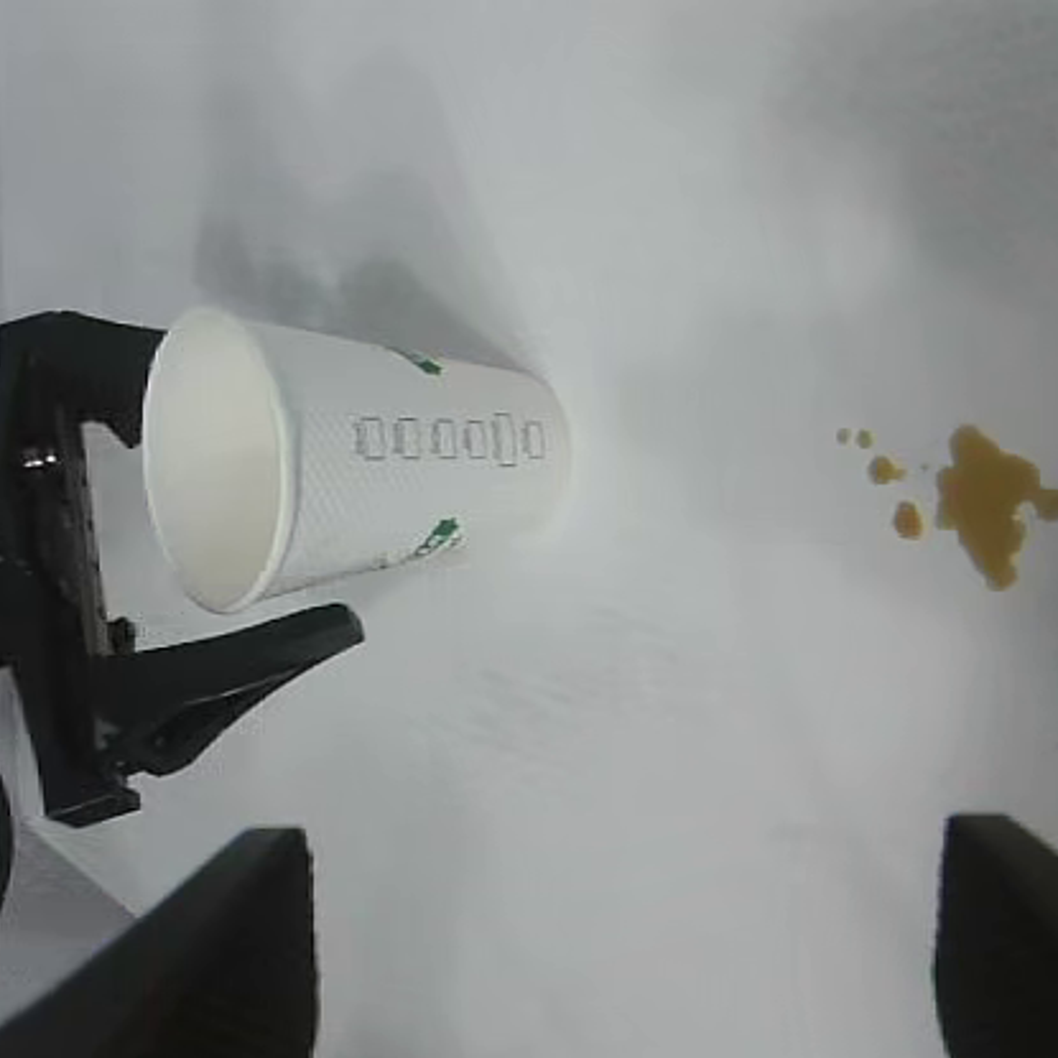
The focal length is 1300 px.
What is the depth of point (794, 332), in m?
0.345
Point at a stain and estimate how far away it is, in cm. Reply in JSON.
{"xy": [985, 490], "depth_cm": 30.8}
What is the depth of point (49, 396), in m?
0.343
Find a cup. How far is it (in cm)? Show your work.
Pixel: (312, 457)
Edge pixels: (326, 579), (375, 347)
Size in the image = sqrt((375 - 326)**2 + (579 - 347)**2) = 237 px
True size ~ 6.4 cm
Depth = focal length * true size / size in the image = 1300 * 6.4 / 237 = 35.1 cm
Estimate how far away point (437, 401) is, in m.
0.365
